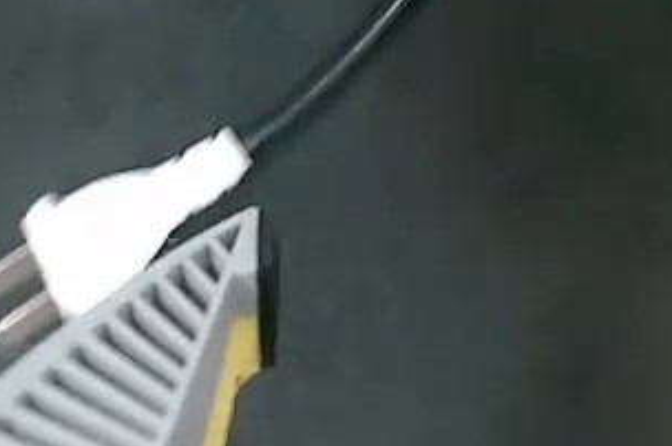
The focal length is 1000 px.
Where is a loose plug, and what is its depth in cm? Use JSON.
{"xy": [91, 239], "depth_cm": 18.1}
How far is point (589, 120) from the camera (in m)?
0.191
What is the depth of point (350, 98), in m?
0.193
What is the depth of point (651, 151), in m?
0.190
